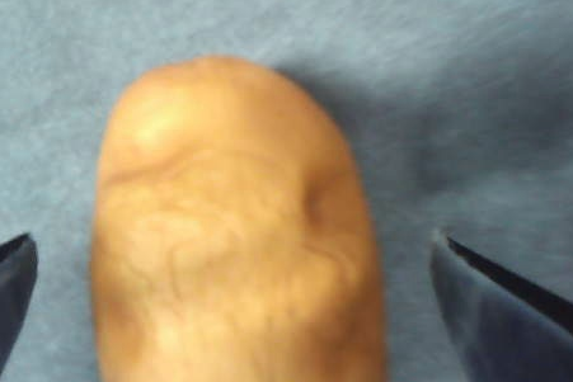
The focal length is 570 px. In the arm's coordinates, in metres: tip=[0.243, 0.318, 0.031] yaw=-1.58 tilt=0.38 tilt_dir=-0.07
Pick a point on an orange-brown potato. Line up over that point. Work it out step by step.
Orange-brown potato: pixel (234, 241)
Going straight down, the gripper lands at: (243, 248)
Gap right in the image ~ -0.003 m
Gap up in the image ~ 0.009 m
Image right, in the arm's axes = (cos(yaw), sin(yaw)) = (cos(-1.58), sin(-1.58)) = (-0.009, -1.000)
Image up, in the arm's axes = (-sin(yaw), cos(yaw)) = (1.000, -0.009)
Move = gap right * image right + gap up * image up = -0.003 * (-0.009, -1.000) + 0.009 * (1.000, -0.009) = (0.009, 0.003) m
Goal = tip + move = (0.243, 0.318) + (0.009, 0.003) = (0.252, 0.321) m
Length of the move = sqrt(0.009**2 + 0.003**2) = 0.009 m
Already lined up (within 0.02 m)? 0.009 < 0.02, so yes
